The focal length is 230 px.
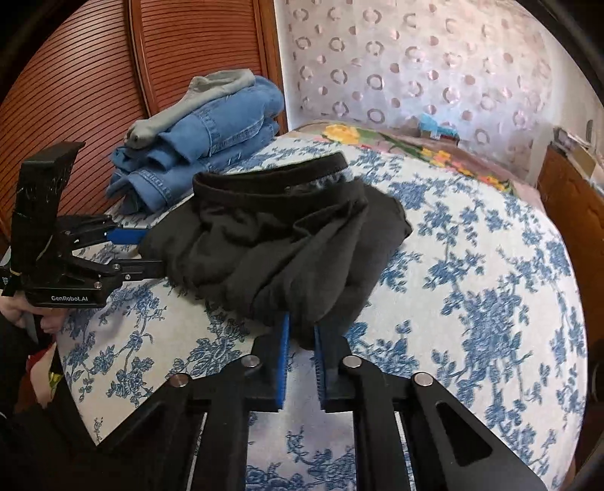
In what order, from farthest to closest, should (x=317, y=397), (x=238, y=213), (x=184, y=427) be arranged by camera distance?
(x=238, y=213) > (x=317, y=397) > (x=184, y=427)

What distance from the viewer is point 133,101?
54.6 cm

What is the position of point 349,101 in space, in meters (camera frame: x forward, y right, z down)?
(1.681, 0.431, -1.362)

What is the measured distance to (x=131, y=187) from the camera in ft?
0.785

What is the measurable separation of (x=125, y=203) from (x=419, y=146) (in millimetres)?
1240

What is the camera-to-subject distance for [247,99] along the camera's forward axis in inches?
11.02

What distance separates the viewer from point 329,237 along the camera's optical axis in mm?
149

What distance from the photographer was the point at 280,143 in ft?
1.237

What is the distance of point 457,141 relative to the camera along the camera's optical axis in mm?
1288

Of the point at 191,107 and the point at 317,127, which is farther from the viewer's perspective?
the point at 317,127

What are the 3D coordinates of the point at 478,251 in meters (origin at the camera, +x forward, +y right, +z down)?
(0.175, 0.169, -0.006)

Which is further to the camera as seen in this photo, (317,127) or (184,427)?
(317,127)

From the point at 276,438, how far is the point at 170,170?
0.974 feet

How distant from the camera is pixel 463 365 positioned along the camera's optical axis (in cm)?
11.3

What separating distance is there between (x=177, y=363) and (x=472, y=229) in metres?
0.289

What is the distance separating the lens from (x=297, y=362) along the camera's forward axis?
131 mm

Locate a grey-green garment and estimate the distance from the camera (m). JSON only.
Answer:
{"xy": [211, 94], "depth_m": 0.259}

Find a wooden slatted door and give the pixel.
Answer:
[94,76]

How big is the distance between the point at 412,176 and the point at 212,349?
0.294 m
